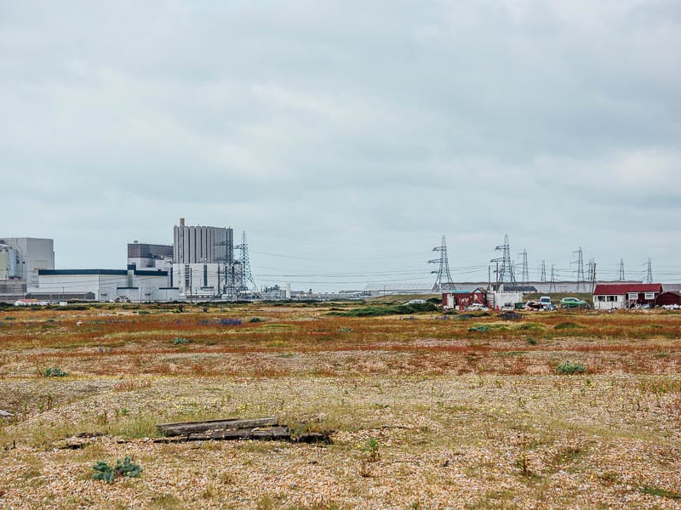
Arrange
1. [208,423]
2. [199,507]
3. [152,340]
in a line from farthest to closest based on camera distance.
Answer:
[152,340]
[208,423]
[199,507]

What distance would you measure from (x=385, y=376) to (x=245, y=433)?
12940mm

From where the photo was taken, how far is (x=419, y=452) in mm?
15297

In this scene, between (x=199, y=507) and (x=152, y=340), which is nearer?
(x=199, y=507)

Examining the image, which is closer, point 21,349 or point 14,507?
point 14,507

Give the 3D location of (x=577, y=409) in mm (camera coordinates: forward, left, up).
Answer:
(20049, -7954, -5196)

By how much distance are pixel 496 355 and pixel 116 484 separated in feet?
94.2

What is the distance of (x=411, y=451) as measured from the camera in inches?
607

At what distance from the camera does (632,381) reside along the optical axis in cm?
2542

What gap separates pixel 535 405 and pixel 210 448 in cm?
1140

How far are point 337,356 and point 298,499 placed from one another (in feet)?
86.7

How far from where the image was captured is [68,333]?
6087 cm

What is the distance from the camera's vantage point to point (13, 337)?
2225 inches

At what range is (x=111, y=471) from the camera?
13610 mm

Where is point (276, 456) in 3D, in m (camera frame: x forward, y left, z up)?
(15.29, 1.66, -5.20)

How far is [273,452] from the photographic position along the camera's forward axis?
15.6 meters

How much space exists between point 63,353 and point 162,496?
35.4m

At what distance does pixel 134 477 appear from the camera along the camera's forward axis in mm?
13541

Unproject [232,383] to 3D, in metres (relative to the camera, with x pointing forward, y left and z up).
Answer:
(26.64, 4.85, -5.82)

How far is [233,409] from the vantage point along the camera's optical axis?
20.5m

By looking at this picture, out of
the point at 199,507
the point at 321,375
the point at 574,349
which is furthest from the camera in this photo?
the point at 574,349

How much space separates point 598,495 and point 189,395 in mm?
15784

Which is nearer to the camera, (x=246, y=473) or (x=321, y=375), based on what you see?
(x=246, y=473)
